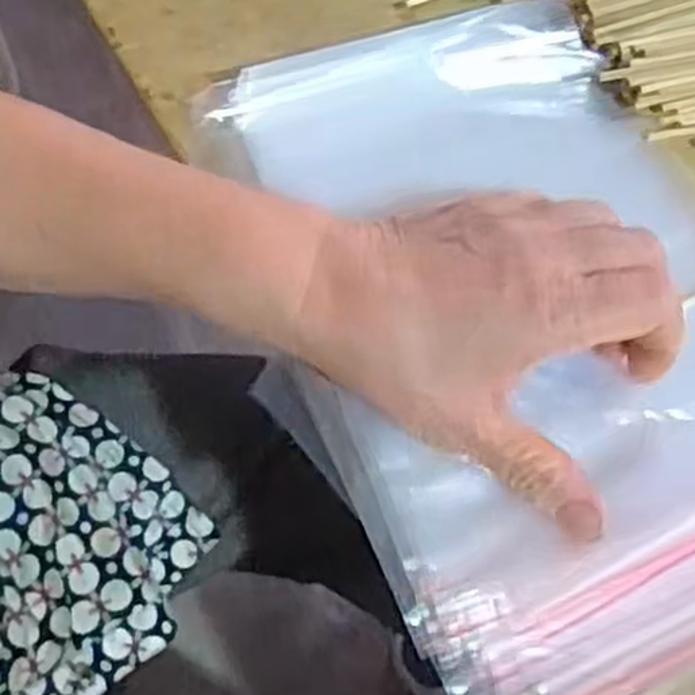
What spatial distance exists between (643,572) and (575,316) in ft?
0.288

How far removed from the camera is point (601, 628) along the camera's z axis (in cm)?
30.8

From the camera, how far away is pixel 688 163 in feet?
1.292

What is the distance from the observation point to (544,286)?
307 millimetres

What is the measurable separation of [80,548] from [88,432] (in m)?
0.065

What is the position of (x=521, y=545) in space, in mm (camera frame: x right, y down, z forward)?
(59, 65, 318)

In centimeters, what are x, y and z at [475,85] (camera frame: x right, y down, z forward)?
(5.9, -12.1, 39.8)

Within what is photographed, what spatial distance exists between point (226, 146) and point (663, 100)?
19.8cm

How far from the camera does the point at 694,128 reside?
398 millimetres

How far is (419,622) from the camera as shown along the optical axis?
0.311 m

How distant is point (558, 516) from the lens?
319 mm

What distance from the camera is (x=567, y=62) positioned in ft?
1.319

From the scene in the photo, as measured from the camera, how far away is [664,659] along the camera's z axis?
0.308 metres

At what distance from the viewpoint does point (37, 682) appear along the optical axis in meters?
0.463

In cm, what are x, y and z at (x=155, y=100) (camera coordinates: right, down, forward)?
(-8.5, -11.1, 38.3)

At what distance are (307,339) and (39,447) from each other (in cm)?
26.5

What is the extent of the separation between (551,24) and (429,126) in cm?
7.9
